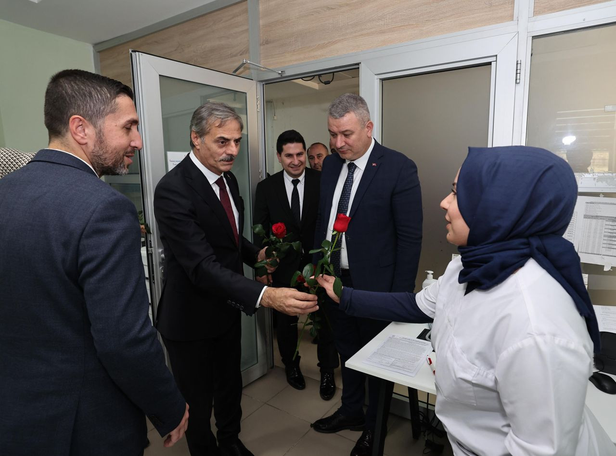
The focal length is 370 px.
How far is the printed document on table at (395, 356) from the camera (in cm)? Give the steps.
Edge pixels: (366, 362), (432, 347)
Real span ≈ 26.6 cm
Span in the image = √((432 - 366)² + (362 - 347)²) = 68 px
Distance = focal length · real span / span in the image = 370 · 26.6 / 68 = 144.7 cm
